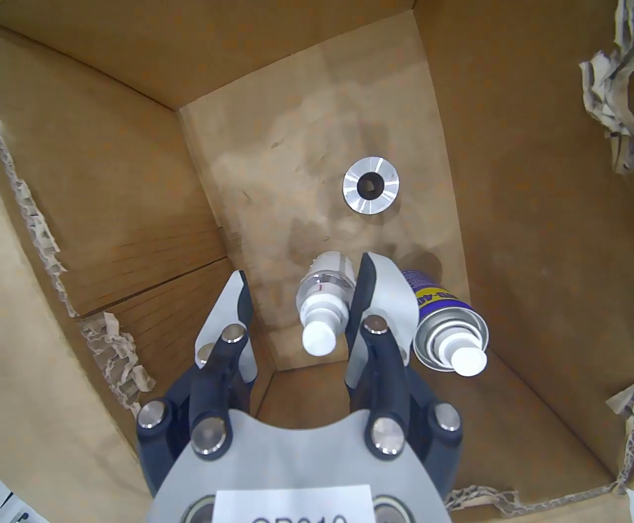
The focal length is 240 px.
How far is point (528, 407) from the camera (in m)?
0.147
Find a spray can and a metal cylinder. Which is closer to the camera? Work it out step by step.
Spray can: at (452, 335), depth ≈ 12.9 cm
Metal cylinder: at (370, 184), depth ≈ 17.3 cm
Comparison: 12.9 < 17.3
Answer: spray can
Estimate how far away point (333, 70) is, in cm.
19.4
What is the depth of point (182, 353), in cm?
15.4
